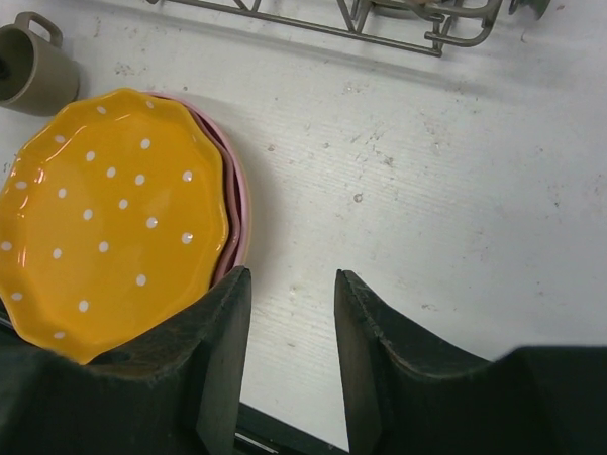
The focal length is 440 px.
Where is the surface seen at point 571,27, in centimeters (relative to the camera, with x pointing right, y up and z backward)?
(17.7, 13.2, -28.6)

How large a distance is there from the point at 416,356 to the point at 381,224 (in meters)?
0.244

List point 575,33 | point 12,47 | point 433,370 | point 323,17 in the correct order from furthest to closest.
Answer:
point 12,47
point 323,17
point 575,33
point 433,370

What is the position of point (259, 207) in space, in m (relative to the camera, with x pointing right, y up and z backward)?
(-0.034, 0.016, -0.340)

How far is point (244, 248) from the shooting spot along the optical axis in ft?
0.971

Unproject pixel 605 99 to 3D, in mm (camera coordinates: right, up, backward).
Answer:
(194, 82, -279)

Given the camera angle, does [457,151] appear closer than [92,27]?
Yes

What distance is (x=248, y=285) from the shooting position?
14.1 cm

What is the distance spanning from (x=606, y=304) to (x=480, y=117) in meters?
0.144

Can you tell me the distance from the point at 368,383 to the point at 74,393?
0.176 ft

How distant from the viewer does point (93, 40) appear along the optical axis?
1.279ft

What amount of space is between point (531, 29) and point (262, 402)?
32.7 cm

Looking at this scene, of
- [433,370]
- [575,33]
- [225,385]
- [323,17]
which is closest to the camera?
[433,370]

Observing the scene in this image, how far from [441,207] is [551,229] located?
2.77 inches

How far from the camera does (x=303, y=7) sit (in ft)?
1.105

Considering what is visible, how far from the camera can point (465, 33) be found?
303 millimetres

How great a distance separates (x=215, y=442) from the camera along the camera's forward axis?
0.085 metres

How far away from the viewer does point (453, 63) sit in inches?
12.01

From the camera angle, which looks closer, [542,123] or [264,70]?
[542,123]

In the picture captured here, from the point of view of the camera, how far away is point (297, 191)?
0.332 metres

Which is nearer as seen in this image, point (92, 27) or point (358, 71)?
point (358, 71)

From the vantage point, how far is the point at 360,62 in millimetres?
323

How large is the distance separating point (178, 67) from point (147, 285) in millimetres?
186
